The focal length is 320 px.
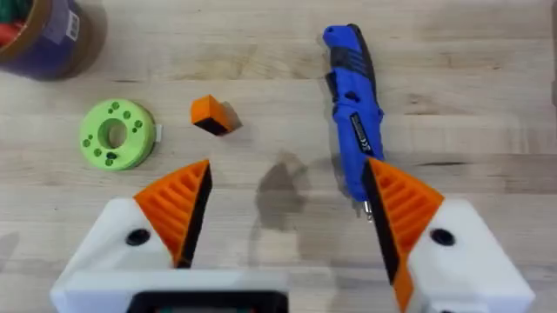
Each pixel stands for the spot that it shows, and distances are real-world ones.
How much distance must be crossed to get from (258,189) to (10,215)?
32.1 centimetres

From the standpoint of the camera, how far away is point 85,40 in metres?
0.407

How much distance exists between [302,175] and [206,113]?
0.138 m

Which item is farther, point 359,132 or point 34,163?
point 34,163

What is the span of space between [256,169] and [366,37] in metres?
0.215

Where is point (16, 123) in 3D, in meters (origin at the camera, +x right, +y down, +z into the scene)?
(-0.350, -0.038, 0.418)

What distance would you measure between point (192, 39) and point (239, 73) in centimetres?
7.8

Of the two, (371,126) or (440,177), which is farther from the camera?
(440,177)

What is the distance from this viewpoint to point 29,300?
1.297 feet

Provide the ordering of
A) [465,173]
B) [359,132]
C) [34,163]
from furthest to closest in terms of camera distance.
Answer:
1. [34,163]
2. [465,173]
3. [359,132]

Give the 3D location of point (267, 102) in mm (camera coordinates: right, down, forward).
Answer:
(-18, -62, 398)

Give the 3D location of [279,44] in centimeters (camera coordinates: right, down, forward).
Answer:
(-0.3, -13.6, 40.4)

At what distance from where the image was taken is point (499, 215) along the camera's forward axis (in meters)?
0.367

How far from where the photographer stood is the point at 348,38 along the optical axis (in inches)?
14.24

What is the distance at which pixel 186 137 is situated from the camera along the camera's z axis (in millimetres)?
400

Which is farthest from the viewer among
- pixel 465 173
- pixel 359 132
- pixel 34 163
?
pixel 34 163

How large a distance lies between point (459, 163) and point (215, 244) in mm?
307

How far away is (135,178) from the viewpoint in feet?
1.313

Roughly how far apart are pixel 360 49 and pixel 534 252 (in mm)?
303

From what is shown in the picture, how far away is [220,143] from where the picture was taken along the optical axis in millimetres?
397

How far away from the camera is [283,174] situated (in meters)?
0.388

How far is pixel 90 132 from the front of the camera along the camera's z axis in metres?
0.388
